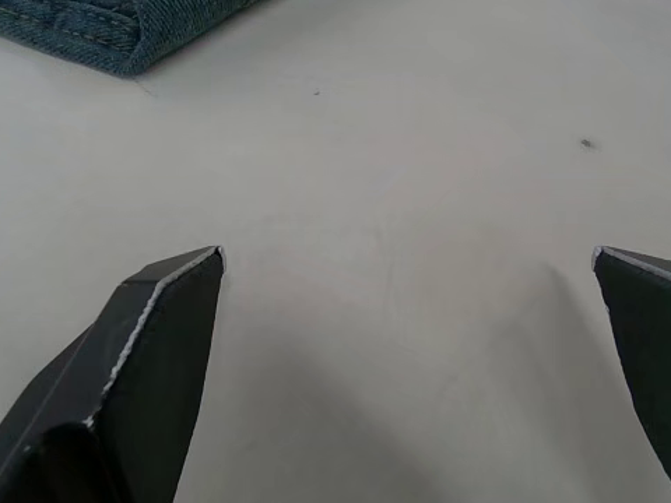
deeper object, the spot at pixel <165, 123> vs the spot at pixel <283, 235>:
the spot at pixel <165, 123>
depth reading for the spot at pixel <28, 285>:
11.8 centimeters
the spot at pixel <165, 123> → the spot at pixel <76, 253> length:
4.3 centimeters
